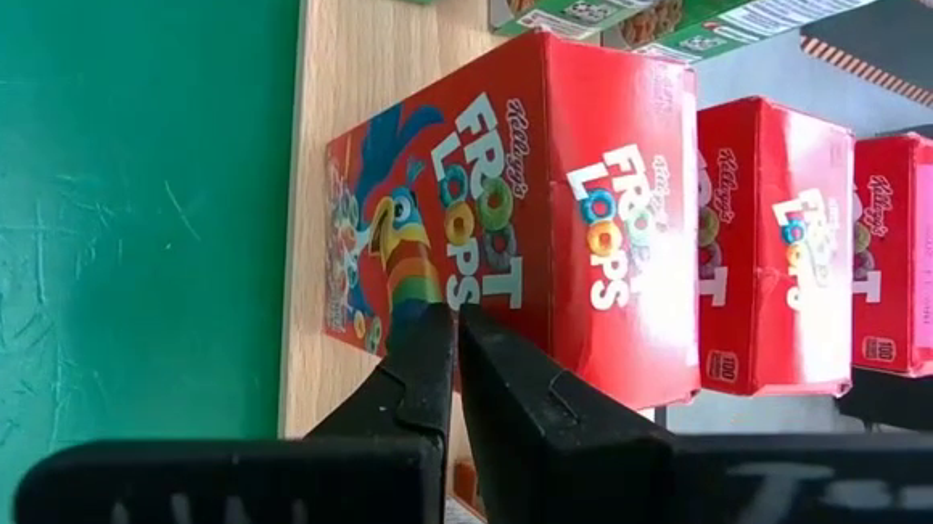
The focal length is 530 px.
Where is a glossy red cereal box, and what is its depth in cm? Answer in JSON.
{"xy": [891, 158], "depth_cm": 15.9}
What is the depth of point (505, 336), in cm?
8.8
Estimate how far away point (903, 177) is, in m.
0.16
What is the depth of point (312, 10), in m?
0.20
